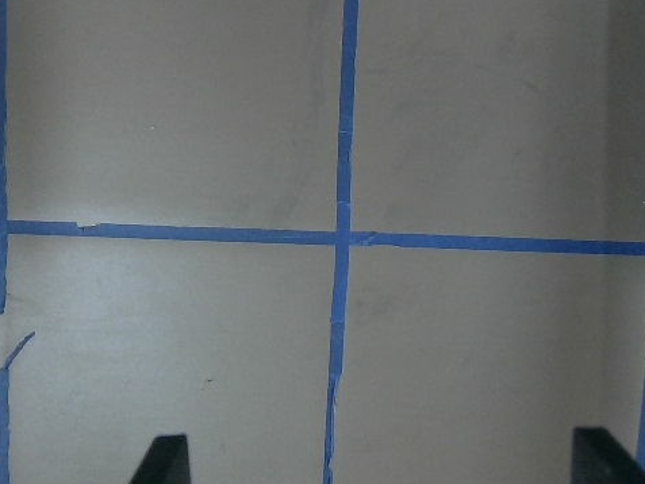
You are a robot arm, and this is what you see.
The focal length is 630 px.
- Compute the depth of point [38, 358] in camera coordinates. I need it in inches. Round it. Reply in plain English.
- 19 in.
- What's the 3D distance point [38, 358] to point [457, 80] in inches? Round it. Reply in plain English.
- Roughly 15 in in a straight line.
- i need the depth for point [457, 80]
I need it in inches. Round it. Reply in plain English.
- Roughly 18 in from the viewpoint.
